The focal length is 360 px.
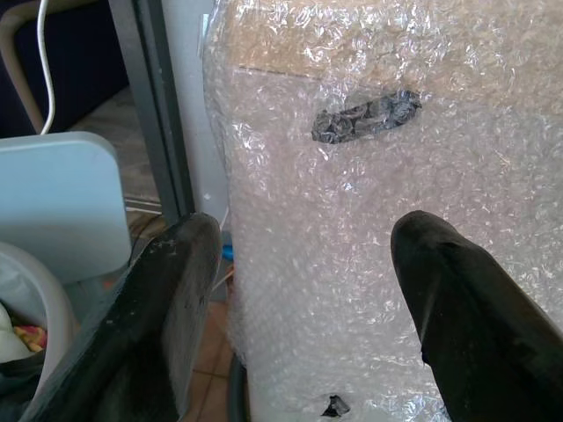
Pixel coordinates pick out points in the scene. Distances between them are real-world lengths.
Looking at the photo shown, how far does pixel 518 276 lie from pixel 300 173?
13.0cm

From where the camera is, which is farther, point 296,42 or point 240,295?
point 240,295

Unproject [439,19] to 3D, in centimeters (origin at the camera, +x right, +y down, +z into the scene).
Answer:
(6.4, -8.0, 14.7)

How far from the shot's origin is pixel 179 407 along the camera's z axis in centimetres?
7.0

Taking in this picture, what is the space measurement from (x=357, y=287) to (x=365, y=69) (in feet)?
0.404

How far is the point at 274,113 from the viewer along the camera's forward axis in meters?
0.187

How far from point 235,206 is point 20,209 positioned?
26.6 cm

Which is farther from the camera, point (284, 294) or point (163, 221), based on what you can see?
point (163, 221)

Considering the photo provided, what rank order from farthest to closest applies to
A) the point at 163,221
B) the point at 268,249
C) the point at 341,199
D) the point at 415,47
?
the point at 163,221, the point at 268,249, the point at 341,199, the point at 415,47

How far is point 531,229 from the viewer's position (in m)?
0.176

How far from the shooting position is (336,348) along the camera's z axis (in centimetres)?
24.6

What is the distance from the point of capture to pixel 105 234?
417 mm

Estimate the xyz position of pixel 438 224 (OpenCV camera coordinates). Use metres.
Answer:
(0.039, 0.004, 0.091)

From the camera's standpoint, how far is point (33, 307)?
34.5 centimetres

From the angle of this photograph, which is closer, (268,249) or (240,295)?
(268,249)

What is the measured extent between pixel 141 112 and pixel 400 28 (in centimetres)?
75.0

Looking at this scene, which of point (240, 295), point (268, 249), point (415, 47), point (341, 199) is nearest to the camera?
point (415, 47)

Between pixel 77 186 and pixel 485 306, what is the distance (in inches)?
16.03

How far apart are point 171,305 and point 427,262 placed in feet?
0.181

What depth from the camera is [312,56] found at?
0.166 meters

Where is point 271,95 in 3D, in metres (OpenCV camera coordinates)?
(-0.007, -0.059, 0.184)

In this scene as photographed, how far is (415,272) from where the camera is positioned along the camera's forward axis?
0.086 metres

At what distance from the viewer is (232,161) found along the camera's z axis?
0.227 m
